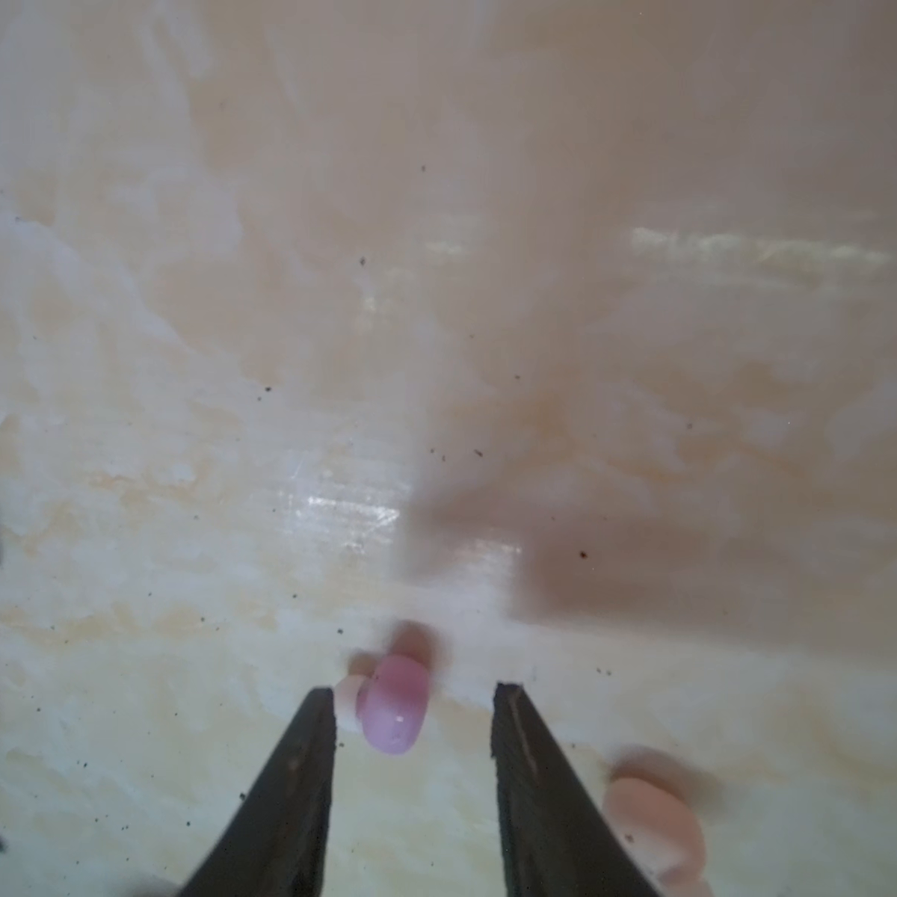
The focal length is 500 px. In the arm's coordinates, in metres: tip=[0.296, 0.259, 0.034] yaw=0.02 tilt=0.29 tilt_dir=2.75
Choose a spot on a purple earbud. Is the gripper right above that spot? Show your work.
Purple earbud: at (392, 714)
Spot straight below the gripper: (437, 633)
Offset right in the image ≈ -0.006 m
Offset up in the image ≈ -0.012 m
Image right, in the arm's axes = (cos(yaw), sin(yaw)) = (cos(0.02), sin(0.02)) = (1.000, 0.020)
Image up, in the arm's axes = (-sin(yaw), cos(yaw)) = (-0.020, 1.000)
Move = offset right × image right + offset up × image up = -0.006 × (1.000, 0.020) + (-0.012) × (-0.020, 1.000) = (-0.006, -0.012) m
New position = tip + move = (0.296, 0.259) + (-0.006, -0.012) = (0.290, 0.247) m
Length of the move = √((-0.006)² + (-0.012)²) = 0.013 m
Lined up (within 0.02 m)? 0.013 < 0.02, so yes
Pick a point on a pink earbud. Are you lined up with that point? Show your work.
Pink earbud: at (654, 823)
Spot straight below the gripper: (437, 633)
Offset right in the image ≈ 0.050 m
Offset up in the image ≈ -0.029 m
Image right, in the arm's axes = (cos(yaw), sin(yaw)) = (cos(0.02), sin(0.02)) = (1.000, 0.020)
Image up, in the arm's axes = (-sin(yaw), cos(yaw)) = (-0.020, 1.000)
Move = offset right × image right + offset up × image up = 0.050 × (1.000, 0.020) + (-0.029) × (-0.020, 1.000) = (0.051, -0.028) m
New position = tip + move = (0.296, 0.259) + (0.051, -0.028) = (0.347, 0.231) m
Length of the move = √(0.051² + (-0.028)²) = 0.058 m
Lined up (within 0.02 m)? 0.058 ≥ 0.02, so no
